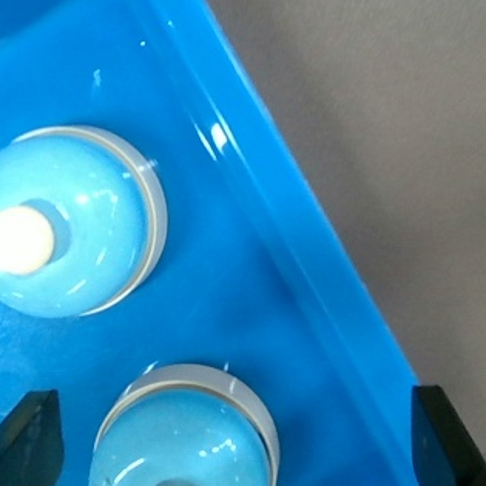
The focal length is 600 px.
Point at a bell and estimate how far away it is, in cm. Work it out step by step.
Location: (182, 457)
Edges: (93, 456), (280, 456)
Apparent span = 280 − 93 = 187 px
Physical span ≈ 6.1 cm
Distance from the camera = focal length × physical span ÷ apparent span = 600 × 6.1 ÷ 187 = 19.6 cm
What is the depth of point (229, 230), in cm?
20.7
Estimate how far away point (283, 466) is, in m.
0.214
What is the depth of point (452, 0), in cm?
19.7
